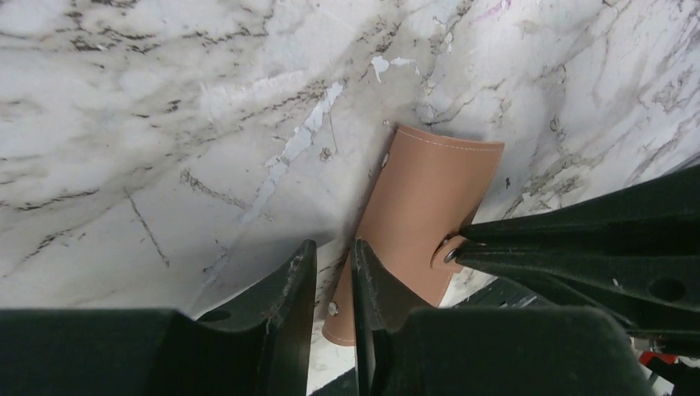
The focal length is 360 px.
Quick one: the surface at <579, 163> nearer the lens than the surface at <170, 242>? No.
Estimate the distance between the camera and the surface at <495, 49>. 16.1 cm.
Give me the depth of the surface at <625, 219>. 13.3 cm.
